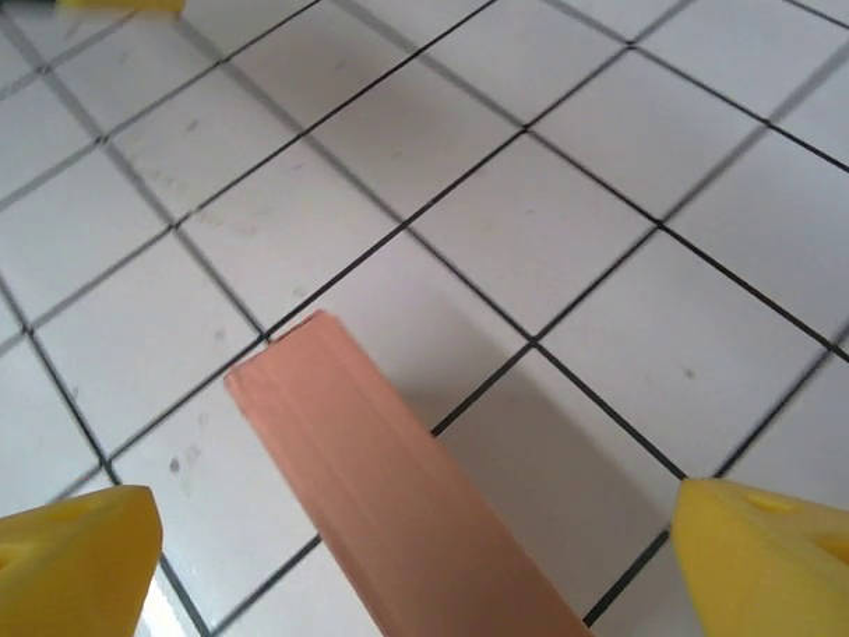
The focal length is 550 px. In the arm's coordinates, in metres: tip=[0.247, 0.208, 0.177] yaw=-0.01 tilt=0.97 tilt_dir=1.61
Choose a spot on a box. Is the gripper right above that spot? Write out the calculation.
Box: pixel (374, 484)
Spot straight below the gripper: (432, 548)
Error right in the picture: about -0.016 m
Error up in the picture: about 0.017 m
Picture right, in the arm's axes = (cos(yaw), sin(yaw)) = (cos(-0.01), sin(-0.01)) = (1.000, -0.010)
Picture up, in the arm's axes = (-sin(yaw), cos(yaw)) = (0.010, 1.000)
Move = error right * picture right + error up * picture up = -0.016 * (1.000, -0.010) + 0.017 * (0.010, 1.000) = (-0.016, 0.017) m
New position = tip + move = (0.247, 0.208) + (-0.016, 0.017) = (0.231, 0.225) m
Length of the move = sqrt((-0.016)^2 + 0.017^2) = 0.023 m
Lined up (within 0.02 m)? 0.023 >= 0.02, so no
